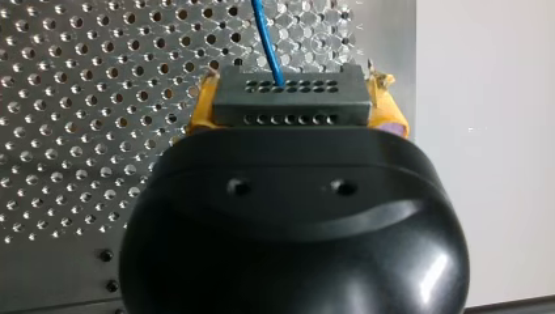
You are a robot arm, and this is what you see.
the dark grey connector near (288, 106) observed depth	0.118 m.
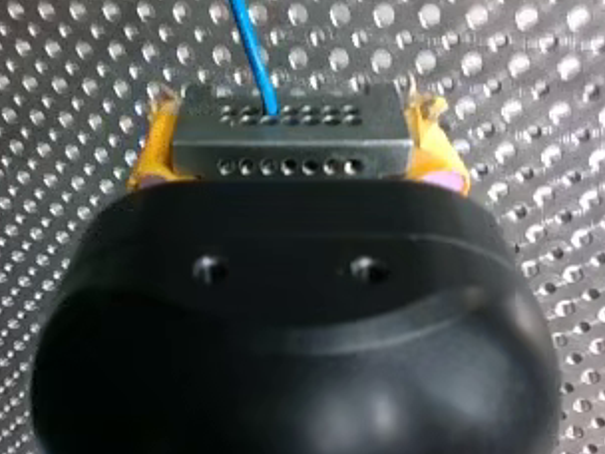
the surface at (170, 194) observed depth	0.090 m.
